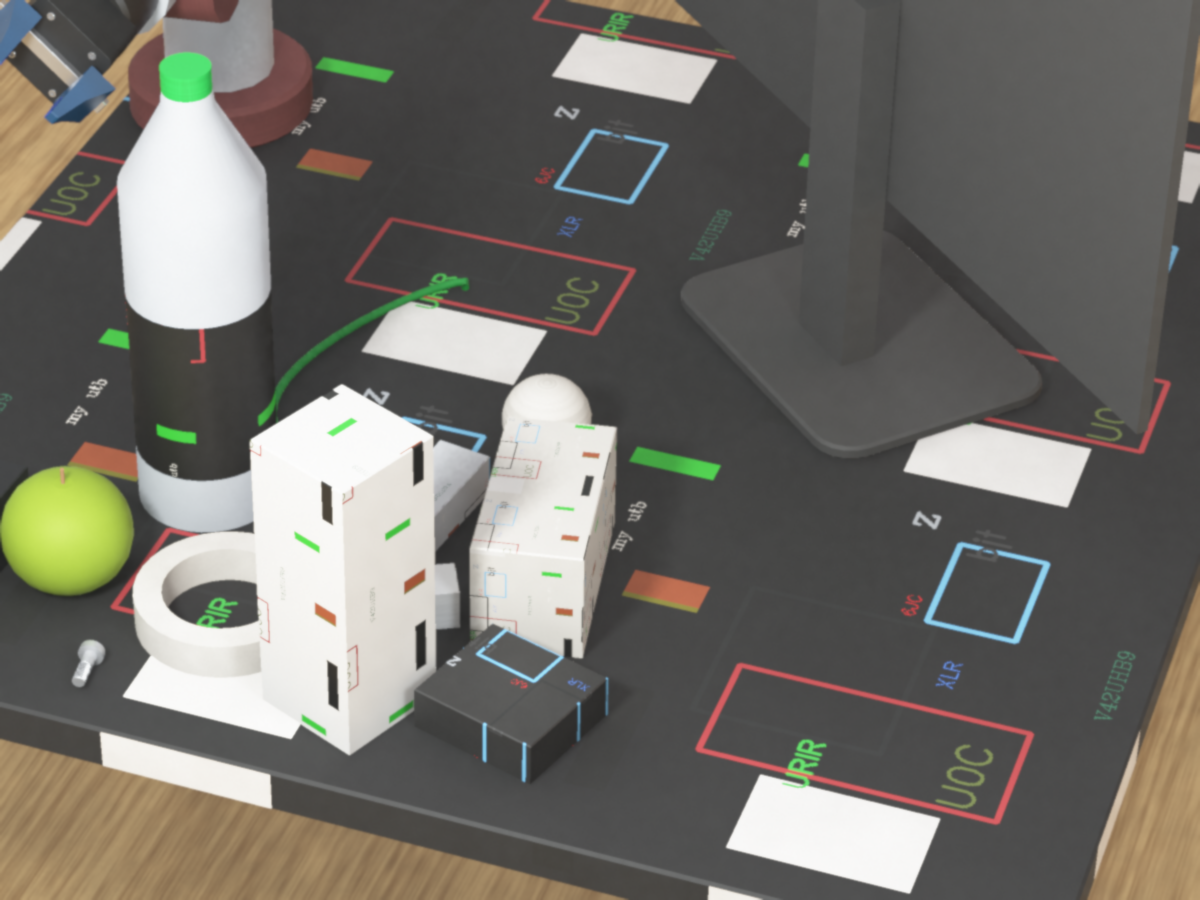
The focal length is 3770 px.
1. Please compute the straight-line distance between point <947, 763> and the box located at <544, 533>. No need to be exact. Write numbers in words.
Twenty-seven centimetres.
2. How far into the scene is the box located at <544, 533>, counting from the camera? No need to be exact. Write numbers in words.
Two hundred twenty-three centimetres.
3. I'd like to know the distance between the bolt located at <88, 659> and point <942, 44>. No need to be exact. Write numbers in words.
Sixty-four centimetres.
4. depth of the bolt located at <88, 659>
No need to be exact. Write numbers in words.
Two hundred twenty-three centimetres.
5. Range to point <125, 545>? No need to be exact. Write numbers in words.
Two hundred twenty-eight centimetres.
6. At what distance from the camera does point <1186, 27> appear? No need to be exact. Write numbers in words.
Two hundred six centimetres.
